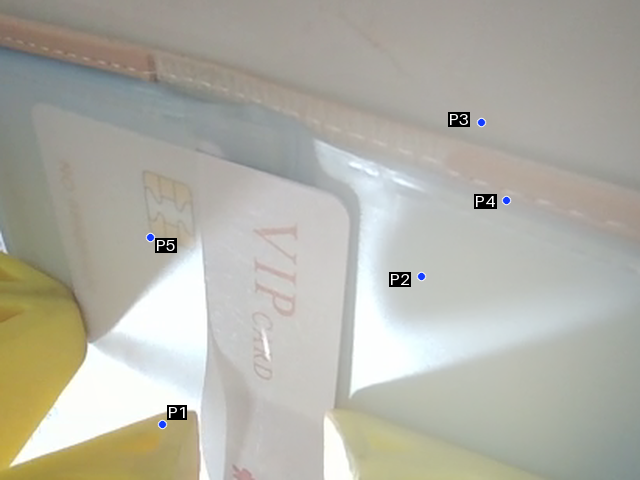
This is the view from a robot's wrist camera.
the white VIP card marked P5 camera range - 94 millimeters
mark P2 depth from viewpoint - 72 millimeters
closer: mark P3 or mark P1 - mark P3
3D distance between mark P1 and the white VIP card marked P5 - 28 millimeters
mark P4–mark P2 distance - 14 millimeters
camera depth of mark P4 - 62 millimeters
